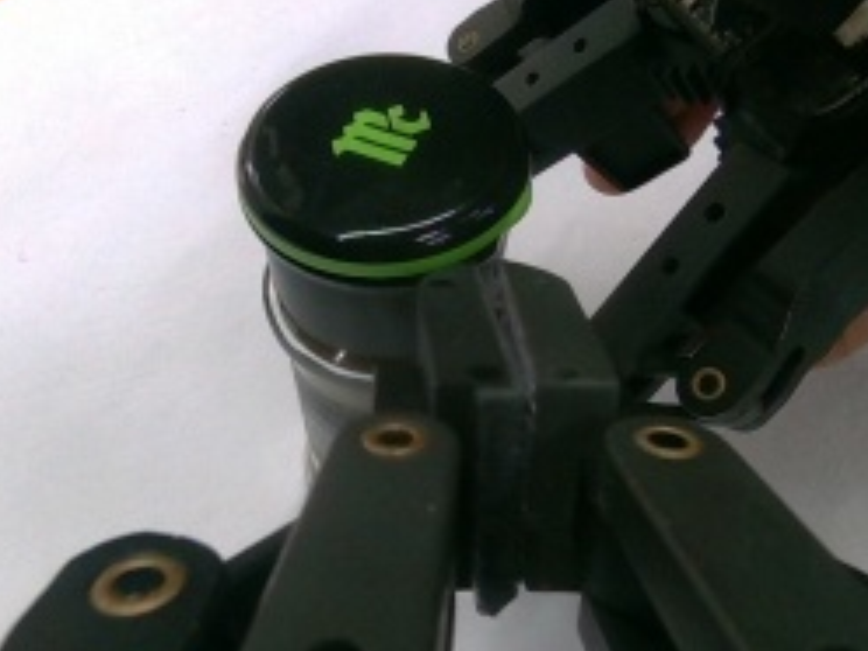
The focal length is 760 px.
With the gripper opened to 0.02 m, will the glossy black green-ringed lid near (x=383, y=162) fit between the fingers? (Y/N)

N

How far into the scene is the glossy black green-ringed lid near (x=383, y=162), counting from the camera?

approximately 10.2 cm

